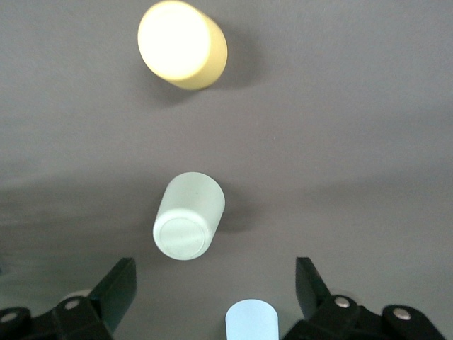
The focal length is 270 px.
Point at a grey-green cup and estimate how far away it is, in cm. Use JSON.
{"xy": [188, 216], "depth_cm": 24.9}
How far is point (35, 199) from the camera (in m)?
0.339
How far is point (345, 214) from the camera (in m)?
0.343
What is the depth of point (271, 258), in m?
0.364
